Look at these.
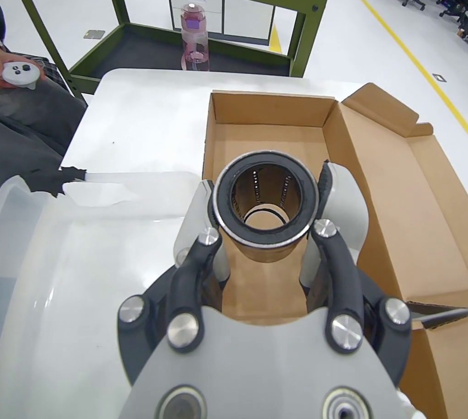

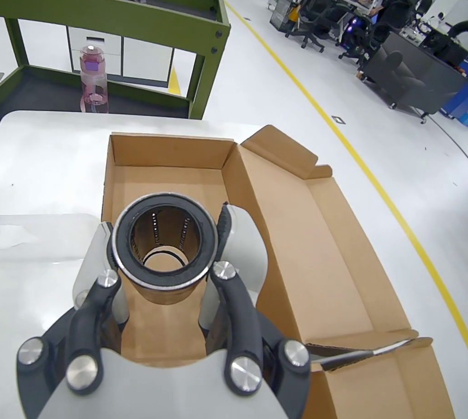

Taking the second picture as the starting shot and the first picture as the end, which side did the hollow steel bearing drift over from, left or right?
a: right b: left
b
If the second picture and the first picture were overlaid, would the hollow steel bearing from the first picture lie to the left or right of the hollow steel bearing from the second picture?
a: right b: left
a
